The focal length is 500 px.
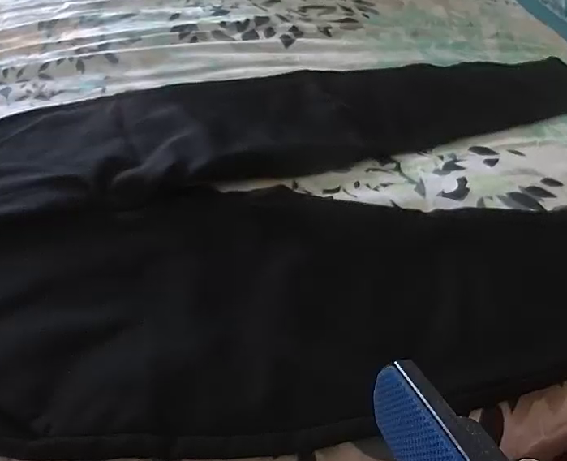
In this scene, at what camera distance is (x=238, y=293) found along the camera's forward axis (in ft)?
1.187

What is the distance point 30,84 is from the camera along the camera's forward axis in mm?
583

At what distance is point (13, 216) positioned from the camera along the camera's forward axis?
14.88 inches

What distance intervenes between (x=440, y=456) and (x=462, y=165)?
473 millimetres

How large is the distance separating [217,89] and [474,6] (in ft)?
2.113

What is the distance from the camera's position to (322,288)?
0.375 meters

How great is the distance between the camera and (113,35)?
0.689 m

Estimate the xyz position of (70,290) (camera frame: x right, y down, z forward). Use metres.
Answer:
(-0.155, 0.045, 0.343)

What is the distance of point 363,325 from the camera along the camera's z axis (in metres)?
0.356

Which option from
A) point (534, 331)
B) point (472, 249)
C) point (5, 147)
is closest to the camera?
point (534, 331)

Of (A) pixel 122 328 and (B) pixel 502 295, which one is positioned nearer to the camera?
(A) pixel 122 328

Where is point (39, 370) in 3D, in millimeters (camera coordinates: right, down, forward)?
(-156, 94, 291)

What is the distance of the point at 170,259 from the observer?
378 mm

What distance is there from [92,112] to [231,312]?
0.313 meters

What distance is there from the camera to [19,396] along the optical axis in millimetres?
274

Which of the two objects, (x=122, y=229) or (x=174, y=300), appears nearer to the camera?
(x=174, y=300)

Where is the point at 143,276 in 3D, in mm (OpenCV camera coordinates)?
(-103, 35, 363)

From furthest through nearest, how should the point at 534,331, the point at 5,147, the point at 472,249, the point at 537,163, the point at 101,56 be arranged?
the point at 101,56 → the point at 537,163 → the point at 5,147 → the point at 472,249 → the point at 534,331

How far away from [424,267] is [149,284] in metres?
0.219

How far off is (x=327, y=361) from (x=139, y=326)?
0.130 m

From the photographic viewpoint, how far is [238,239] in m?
0.398

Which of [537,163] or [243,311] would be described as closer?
[243,311]

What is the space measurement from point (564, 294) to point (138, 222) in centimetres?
37.9
